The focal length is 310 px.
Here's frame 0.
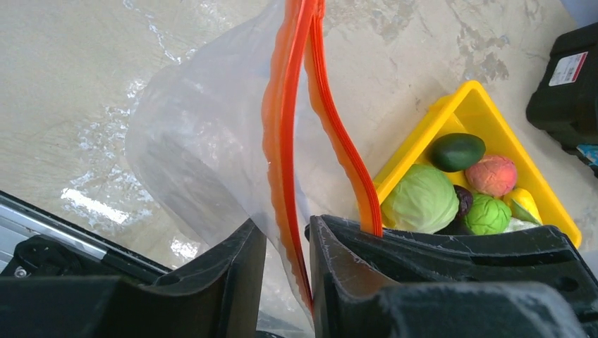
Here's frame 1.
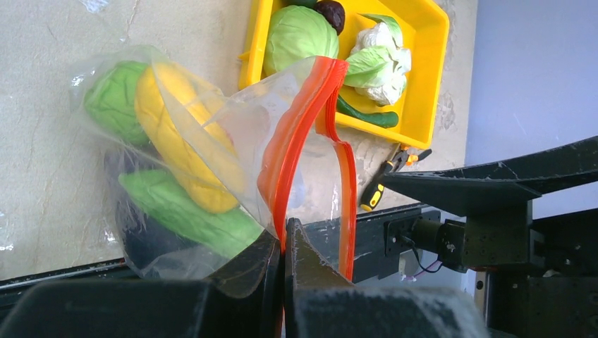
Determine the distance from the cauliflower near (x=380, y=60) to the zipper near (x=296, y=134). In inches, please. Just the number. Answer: 13.7
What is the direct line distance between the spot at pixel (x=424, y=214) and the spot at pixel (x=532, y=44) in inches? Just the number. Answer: 18.7
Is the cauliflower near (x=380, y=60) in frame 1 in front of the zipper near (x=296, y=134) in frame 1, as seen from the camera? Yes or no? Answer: no
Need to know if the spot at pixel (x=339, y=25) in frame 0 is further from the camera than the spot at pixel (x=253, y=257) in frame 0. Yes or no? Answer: yes
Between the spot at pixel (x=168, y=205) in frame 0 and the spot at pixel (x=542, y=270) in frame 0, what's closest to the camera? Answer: spot at pixel (x=542, y=270) in frame 0
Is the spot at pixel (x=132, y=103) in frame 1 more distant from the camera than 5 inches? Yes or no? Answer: yes
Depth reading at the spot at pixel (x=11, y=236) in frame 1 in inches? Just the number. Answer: 10.3
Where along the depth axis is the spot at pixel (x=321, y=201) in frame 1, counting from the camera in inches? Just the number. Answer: 19.0
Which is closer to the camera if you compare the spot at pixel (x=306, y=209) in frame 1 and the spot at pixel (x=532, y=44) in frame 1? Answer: spot at pixel (x=306, y=209) in frame 1
